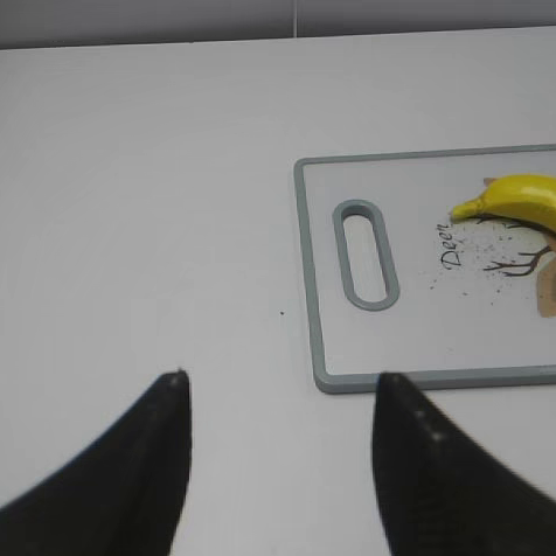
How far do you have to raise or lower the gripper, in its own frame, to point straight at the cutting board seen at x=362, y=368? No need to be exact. Down by 0.13 m
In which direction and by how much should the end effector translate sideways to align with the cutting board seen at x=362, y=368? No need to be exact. Right by 0.06 m
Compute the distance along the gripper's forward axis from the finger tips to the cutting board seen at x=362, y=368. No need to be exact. 0.23 m
